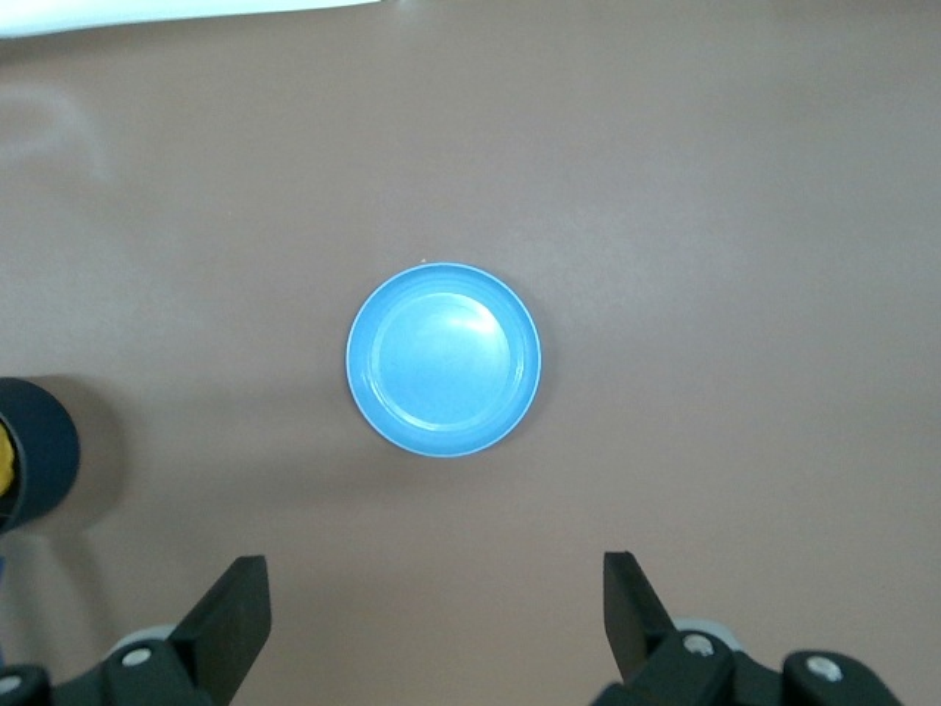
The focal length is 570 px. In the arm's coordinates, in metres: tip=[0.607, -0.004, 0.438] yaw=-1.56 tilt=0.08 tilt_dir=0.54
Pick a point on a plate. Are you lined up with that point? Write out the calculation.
Plate: pixel (443, 346)
Spot straight below the gripper: (476, 393)
Error right in the picture ≈ -0.033 m
Error up in the picture ≈ 0.048 m
Picture right, in the arm's axes = (cos(yaw), sin(yaw)) = (cos(-1.56), sin(-1.56)) = (0.011, -1.000)
Picture up, in the arm's axes = (-sin(yaw), cos(yaw)) = (1.000, 0.011)
Move = error right · picture right + error up · picture up = -0.033 · (0.011, -1.000) + 0.048 · (1.000, 0.011) = (0.048, 0.034) m
New position = tip + move = (0.607, -0.004) + (0.048, 0.034) = (0.655, 0.030) m
Distance to move = √(0.048² + 0.034²) = 0.059 m
Lined up (within 0.02 m)? 0.059 ≥ 0.02, so no
